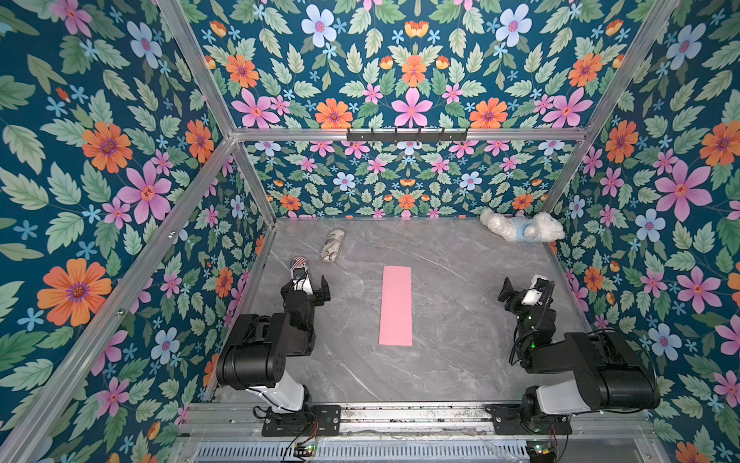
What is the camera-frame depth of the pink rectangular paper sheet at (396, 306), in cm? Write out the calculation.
Real size ≈ 10.8 cm
Opposite edges: (380, 306), (412, 306)
Apparent size = 412 − 380 = 32 px
Focal length ≈ 280 px
Depth = focal length × real size / apparent size = 280 × 10.8 / 32 = 94.5 cm
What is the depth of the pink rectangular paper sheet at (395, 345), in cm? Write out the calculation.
Real size ≈ 10.8 cm
Opposite edges: (378, 344), (412, 346)
Apparent size = √((412 − 378)² + (346 − 344)²) = 34 px
Depth = focal length × real size / apparent size = 280 × 10.8 / 34 = 88.9 cm
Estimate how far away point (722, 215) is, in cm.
58.7
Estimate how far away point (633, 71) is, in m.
0.787
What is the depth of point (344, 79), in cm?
82.0
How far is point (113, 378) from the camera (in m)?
0.580
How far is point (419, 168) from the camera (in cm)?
107.4
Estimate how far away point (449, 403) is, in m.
0.780
